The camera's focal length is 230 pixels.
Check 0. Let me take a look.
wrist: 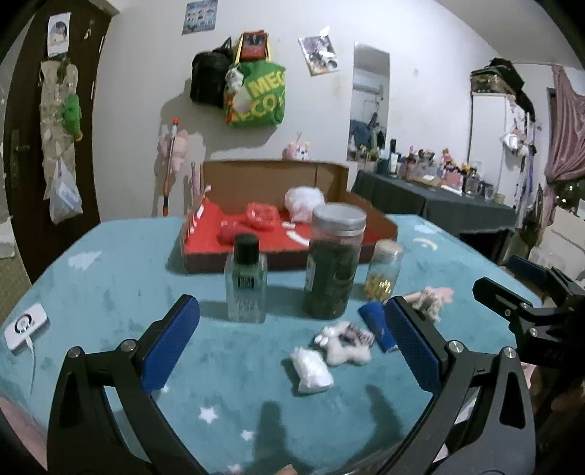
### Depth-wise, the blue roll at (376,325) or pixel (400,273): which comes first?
the blue roll at (376,325)

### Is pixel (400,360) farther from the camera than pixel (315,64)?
no

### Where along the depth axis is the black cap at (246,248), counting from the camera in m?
approx. 0.206 m

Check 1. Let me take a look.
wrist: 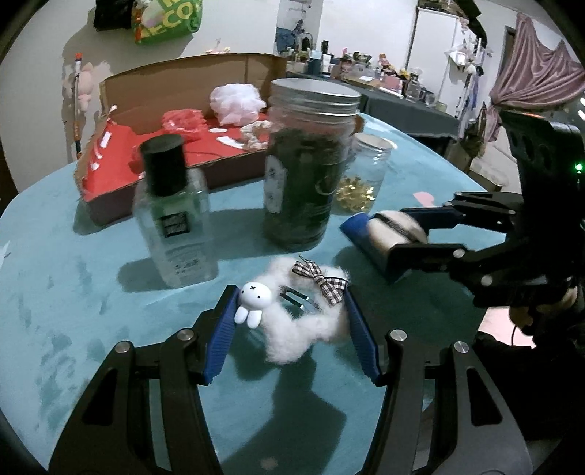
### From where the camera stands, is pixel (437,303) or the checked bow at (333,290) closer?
the checked bow at (333,290)

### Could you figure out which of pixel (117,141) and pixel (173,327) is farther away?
pixel (117,141)

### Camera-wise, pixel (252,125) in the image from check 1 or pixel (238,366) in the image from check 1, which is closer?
pixel (238,366) in the image from check 1

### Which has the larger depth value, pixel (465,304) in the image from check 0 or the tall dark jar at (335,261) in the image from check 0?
pixel (465,304) in the image from check 0

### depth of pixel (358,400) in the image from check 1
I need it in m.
approx. 0.106 m

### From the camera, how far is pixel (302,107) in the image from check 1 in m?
approx. 0.108 m

